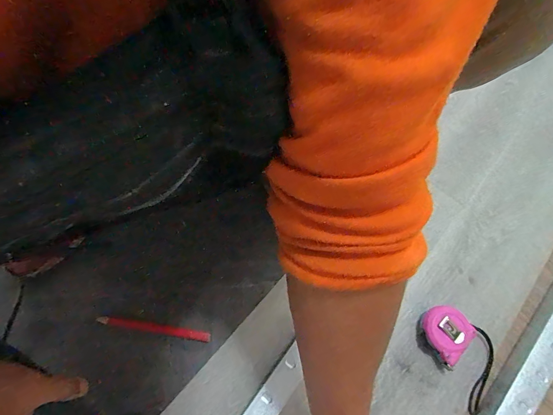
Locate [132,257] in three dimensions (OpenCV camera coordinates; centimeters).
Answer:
(-21.9, 7.8, 50.9)

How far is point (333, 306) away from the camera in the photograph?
0.210 meters

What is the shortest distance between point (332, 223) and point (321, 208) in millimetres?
12

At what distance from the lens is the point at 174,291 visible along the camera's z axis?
49.5 cm

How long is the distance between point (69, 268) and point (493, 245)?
2.175 feet

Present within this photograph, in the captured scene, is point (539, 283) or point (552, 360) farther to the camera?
point (539, 283)

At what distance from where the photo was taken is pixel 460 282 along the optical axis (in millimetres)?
497

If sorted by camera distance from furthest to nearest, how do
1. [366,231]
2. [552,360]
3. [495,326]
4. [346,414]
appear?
[495,326]
[552,360]
[346,414]
[366,231]

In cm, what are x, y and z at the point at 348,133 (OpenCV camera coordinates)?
(3.3, -3.3, 14.6)

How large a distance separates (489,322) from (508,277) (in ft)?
0.301

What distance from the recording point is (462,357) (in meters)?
0.436

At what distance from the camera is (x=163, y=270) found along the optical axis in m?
0.503

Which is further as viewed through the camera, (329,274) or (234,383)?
(234,383)

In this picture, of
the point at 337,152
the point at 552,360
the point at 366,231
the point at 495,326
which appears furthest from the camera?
the point at 495,326

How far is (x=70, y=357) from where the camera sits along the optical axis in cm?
44.1

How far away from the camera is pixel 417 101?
14.0 centimetres

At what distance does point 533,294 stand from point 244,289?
0.448 m

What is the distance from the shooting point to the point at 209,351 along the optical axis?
0.460m

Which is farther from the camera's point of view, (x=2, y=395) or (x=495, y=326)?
(x=495, y=326)

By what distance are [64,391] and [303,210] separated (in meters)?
0.327

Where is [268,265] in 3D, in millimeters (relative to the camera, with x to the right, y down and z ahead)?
(-11, 90, 499)

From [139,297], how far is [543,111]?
2.703 feet

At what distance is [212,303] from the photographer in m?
0.486
